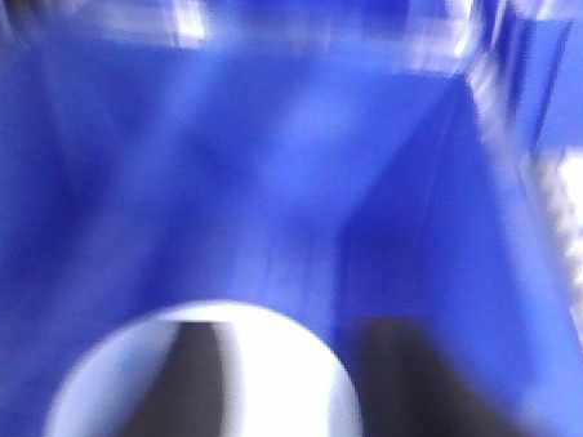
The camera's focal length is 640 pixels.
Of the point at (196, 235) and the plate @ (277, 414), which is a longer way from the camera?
the point at (196, 235)
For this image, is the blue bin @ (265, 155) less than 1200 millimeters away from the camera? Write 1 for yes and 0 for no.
1
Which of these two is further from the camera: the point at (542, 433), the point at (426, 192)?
the point at (426, 192)
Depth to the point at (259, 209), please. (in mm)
546 millimeters
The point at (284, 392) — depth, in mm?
405 millimeters
